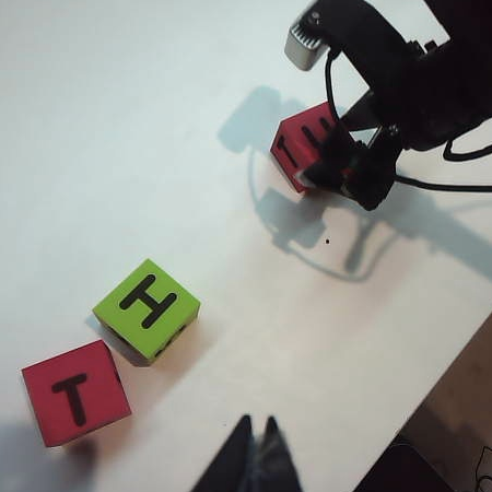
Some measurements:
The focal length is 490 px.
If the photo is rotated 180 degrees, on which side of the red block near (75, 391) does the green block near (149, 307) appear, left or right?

Left.

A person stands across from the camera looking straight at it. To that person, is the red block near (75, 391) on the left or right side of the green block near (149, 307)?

Right.

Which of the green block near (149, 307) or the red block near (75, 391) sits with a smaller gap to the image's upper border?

The green block.

